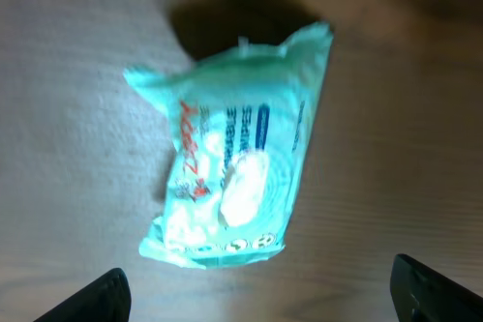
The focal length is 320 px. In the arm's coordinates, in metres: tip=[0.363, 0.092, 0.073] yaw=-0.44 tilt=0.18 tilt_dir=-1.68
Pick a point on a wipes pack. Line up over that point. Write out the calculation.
Wipes pack: pixel (238, 105)
Where the gripper would land: (244, 197)
Gap right in the image ≈ -0.002 m
Gap up in the image ≈ 0.040 m
Image right, in the arm's axes = (cos(yaw), sin(yaw)) = (cos(-0.44), sin(-0.44)) = (0.905, -0.426)
Image up, in the arm's axes = (-sin(yaw), cos(yaw)) = (0.426, 0.905)
Move = gap right * image right + gap up * image up = -0.002 * (0.905, -0.426) + 0.040 * (0.426, 0.905) = (0.015, 0.037) m
Goal = tip + move = (0.363, 0.092) + (0.015, 0.037) = (0.378, 0.129) m
Distance to move = sqrt(0.015^2 + 0.037^2) = 0.040 m
Lined up before the move (within 0.02 m)? 0.040 >= 0.02, so no
